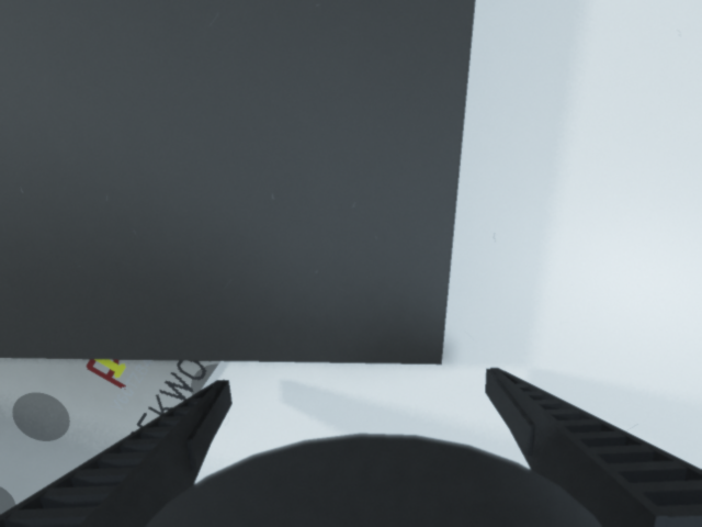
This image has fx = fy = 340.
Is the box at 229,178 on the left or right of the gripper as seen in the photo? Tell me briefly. The box? left.
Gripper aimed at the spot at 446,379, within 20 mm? No.
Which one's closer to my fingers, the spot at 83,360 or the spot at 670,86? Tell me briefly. The spot at 83,360 — that one's closer.
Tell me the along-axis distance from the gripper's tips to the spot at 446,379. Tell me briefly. Close to 12 mm.
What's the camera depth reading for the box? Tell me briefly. The depth is 90 mm.
